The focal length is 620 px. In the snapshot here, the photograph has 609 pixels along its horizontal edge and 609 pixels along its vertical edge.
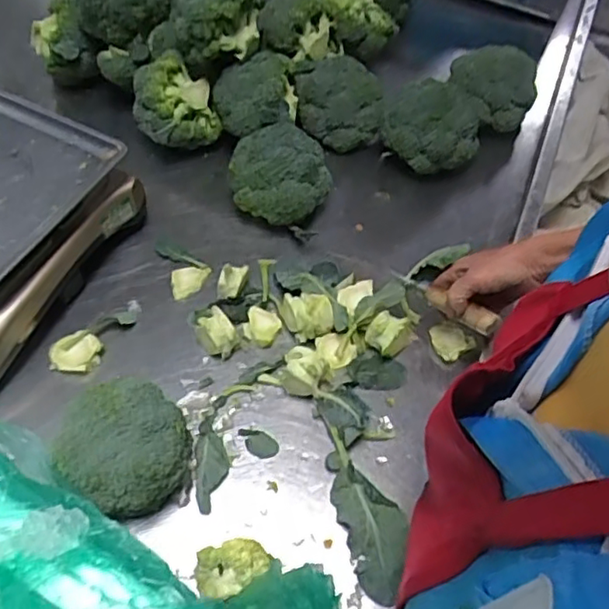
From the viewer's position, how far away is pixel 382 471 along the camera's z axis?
632 mm

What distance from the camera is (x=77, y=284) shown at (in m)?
0.730

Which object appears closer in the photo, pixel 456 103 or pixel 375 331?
pixel 375 331

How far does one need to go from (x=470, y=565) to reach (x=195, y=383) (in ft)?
1.469

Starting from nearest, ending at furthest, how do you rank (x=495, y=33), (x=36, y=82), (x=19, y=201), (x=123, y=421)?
(x=123, y=421)
(x=19, y=201)
(x=36, y=82)
(x=495, y=33)

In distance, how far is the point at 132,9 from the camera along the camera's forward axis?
2.757ft

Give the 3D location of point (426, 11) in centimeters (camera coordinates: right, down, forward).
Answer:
(21.4, -51.3, 108.4)

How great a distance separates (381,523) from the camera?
0.597 m

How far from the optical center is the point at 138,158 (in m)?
0.851

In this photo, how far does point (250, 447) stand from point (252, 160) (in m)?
0.350

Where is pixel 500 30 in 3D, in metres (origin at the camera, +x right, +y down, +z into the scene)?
(0.342, -0.478, 1.081)

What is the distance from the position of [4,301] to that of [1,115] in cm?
24.9

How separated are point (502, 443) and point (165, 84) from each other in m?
0.710

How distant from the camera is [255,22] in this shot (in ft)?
2.789

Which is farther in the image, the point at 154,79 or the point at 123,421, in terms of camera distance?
the point at 154,79

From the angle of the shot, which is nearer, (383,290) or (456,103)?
(383,290)

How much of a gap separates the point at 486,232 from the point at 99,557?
66.1 cm

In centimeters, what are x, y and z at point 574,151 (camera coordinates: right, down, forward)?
(44.9, -25.5, 103.1)

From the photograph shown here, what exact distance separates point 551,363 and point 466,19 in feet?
3.119

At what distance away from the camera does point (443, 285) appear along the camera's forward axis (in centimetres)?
67.0

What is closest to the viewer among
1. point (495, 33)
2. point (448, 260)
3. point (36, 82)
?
point (448, 260)

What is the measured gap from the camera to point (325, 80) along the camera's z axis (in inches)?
33.69

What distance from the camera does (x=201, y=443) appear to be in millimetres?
634
